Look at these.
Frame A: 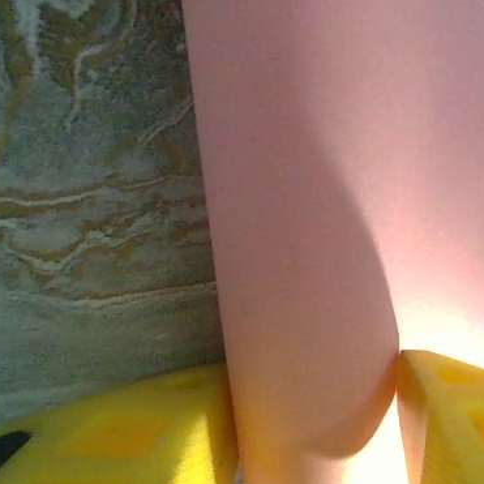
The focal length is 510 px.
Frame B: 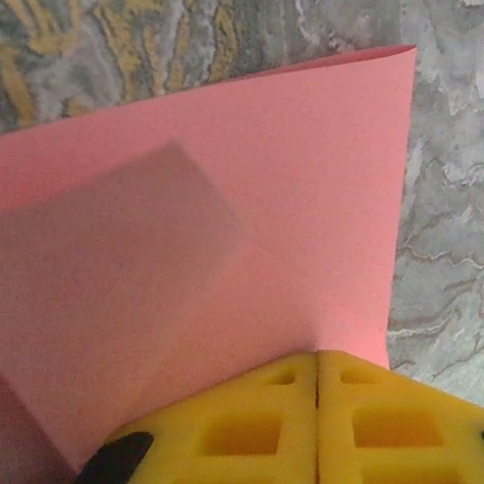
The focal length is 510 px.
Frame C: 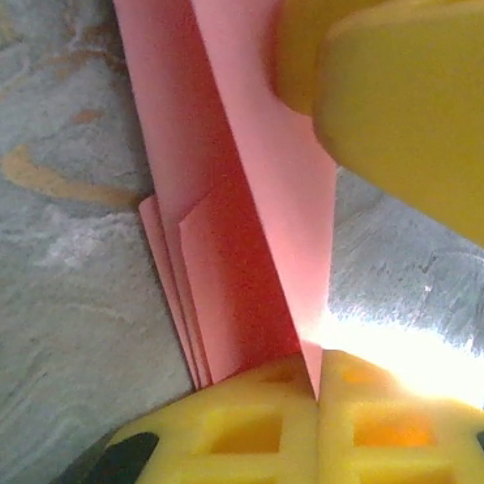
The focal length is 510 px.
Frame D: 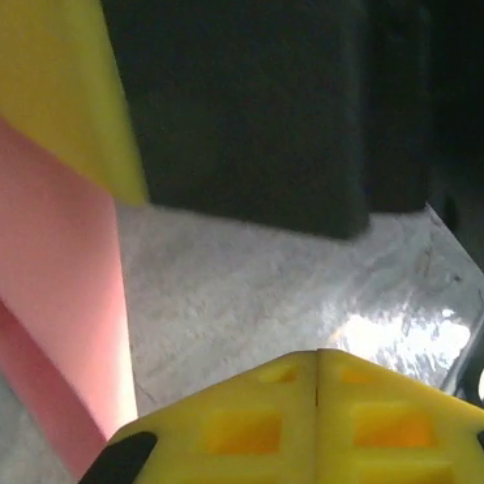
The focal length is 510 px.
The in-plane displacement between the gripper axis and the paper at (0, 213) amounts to 6 centimeters to the left and 2 centimeters up.
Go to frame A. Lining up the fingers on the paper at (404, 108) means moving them 1 centimeter to the right and 5 centimeters up.
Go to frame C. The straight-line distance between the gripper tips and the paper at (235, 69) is 6 centimeters.
